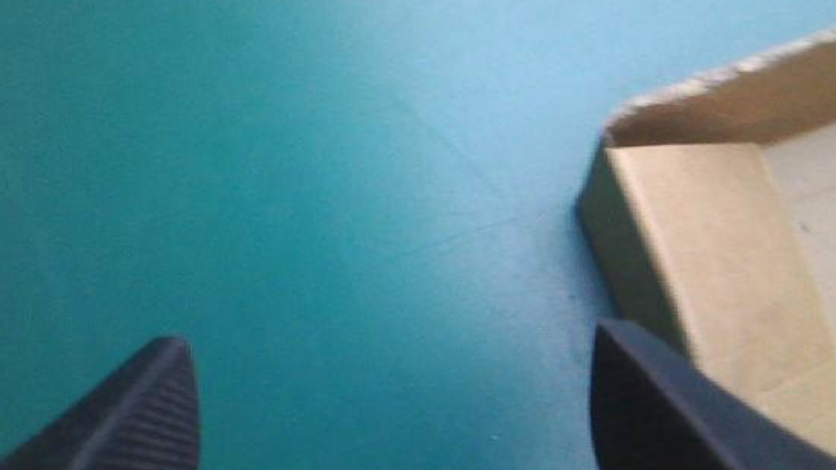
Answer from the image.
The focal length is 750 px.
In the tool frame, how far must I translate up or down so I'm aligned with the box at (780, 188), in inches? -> 2.2 down
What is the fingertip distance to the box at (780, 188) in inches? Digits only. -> 11.9
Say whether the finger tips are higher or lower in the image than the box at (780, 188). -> lower
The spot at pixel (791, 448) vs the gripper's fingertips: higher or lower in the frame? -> lower
